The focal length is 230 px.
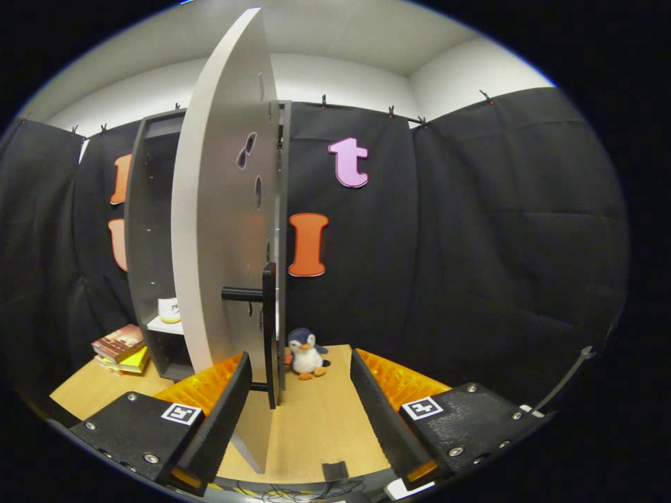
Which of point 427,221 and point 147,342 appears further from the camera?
point 427,221

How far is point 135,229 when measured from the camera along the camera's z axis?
393mm

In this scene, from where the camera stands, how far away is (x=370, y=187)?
104.1 centimetres

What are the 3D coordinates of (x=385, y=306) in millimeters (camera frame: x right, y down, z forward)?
(261, 315, 1120)

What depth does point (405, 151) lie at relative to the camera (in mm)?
1048

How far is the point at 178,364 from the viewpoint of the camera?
0.498m

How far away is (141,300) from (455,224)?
3.780 feet

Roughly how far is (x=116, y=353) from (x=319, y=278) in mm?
961

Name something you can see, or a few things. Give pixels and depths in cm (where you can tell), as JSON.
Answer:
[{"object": "cabinet door", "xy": [217, 230]}, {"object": "white shoe", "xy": [168, 310], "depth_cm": 44.1}, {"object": "shoe cabinet", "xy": [147, 230], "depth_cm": 44.6}]

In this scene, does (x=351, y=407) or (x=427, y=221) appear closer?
(x=351, y=407)

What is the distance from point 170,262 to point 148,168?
0.339 m

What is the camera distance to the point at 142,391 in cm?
40.0

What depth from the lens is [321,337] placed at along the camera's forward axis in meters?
1.100

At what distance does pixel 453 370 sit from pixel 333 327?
2.145 ft

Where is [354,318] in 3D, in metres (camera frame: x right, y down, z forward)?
(0.101, 0.386, 1.109)

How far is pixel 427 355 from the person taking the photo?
0.963 meters

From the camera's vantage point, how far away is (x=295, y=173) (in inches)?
37.97
